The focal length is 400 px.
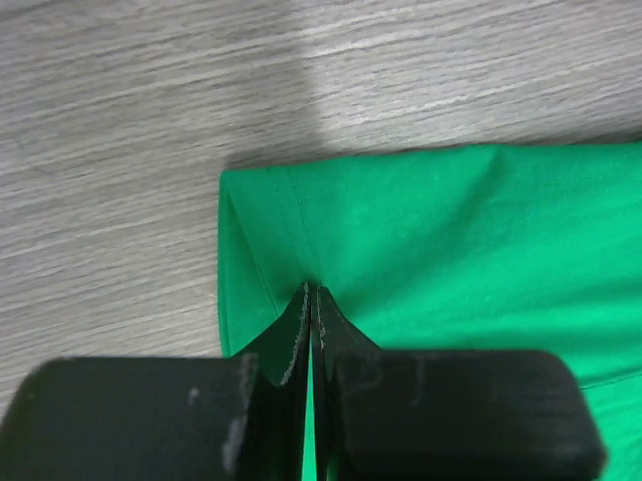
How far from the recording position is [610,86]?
13.9 centimetres

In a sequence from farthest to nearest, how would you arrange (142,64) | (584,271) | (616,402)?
(616,402) > (584,271) > (142,64)

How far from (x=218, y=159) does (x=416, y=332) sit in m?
0.105

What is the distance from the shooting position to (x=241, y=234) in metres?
0.143

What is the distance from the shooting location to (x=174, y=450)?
0.029 m

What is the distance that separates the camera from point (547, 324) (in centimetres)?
17.0

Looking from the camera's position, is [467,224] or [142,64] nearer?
[142,64]

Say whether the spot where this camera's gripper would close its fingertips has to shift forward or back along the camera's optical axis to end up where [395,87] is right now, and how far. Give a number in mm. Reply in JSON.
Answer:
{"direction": "back", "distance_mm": 19}

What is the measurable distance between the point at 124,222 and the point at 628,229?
19.1 cm

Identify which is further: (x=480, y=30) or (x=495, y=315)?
(x=495, y=315)

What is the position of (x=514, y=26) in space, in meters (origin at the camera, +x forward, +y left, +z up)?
(0.127, -0.063, 0.071)

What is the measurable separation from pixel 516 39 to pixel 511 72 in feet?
0.033

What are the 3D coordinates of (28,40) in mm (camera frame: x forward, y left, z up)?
(113, 85, 59)

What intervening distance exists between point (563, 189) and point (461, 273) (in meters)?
0.048

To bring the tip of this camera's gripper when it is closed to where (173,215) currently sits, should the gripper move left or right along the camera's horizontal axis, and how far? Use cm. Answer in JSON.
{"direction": "left", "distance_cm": 4.9}

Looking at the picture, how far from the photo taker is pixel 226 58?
0.121 meters

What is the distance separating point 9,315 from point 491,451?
0.563 ft

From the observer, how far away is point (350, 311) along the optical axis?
15.8 cm

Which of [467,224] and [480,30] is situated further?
[467,224]

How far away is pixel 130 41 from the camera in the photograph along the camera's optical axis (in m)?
0.116

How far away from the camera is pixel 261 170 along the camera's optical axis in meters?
0.135

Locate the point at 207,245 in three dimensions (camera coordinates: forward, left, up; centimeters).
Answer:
(14.3, 4.2, -0.1)

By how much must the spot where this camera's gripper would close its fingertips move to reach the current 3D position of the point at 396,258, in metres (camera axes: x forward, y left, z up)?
(0.003, -0.032, 0.012)

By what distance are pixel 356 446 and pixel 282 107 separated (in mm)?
115

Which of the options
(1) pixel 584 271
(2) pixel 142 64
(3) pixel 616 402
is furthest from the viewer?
(3) pixel 616 402

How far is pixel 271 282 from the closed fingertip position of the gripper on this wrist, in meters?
0.016

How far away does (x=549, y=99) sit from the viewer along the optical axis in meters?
0.138
